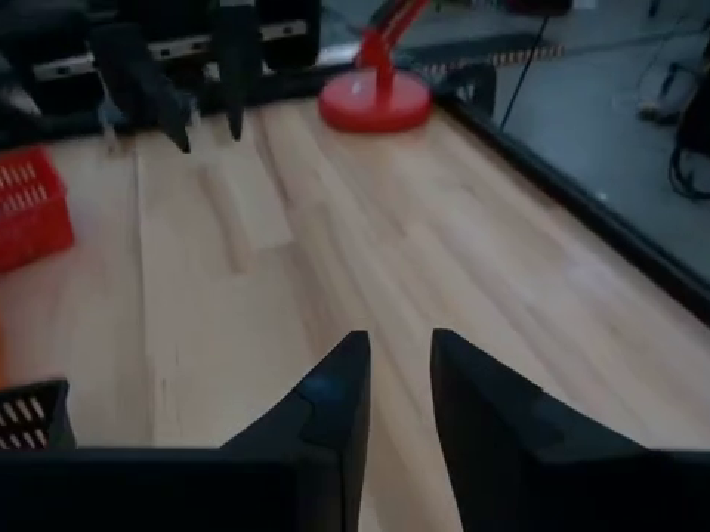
**I need to center on the black basket located at [11, 420]. Shift left or right? Tell me briefly.**
Left, judging by the image.

**How deep is the black basket located at [11, 420] relative to the fingertips, in the gripper's pointing direction? Tell me briefly.**
12.4 centimetres along the approach axis.

**Up or down, going by the wrist camera, to point the end effector at the black basket located at [11, 420]? Answer in a sentence.**
That's a move down.

